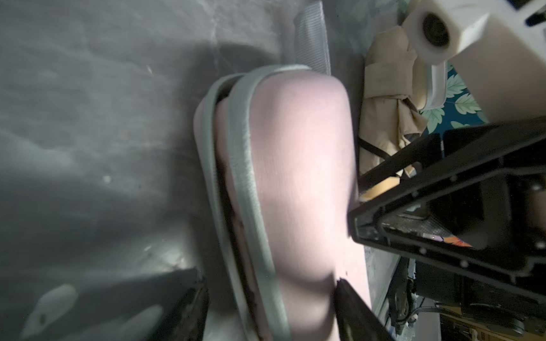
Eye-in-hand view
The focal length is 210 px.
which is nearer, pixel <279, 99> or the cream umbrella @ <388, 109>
Pixel <279, 99>.
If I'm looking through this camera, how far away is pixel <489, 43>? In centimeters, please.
Approximately 9.4 cm.
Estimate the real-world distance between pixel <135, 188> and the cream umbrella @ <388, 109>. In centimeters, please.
Approximately 21.8 cm.
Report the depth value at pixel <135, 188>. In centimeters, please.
Approximately 7.8 cm.
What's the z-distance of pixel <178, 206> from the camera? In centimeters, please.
Approximately 9.0 cm.
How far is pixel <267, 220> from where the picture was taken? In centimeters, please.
Approximately 7.8 cm.
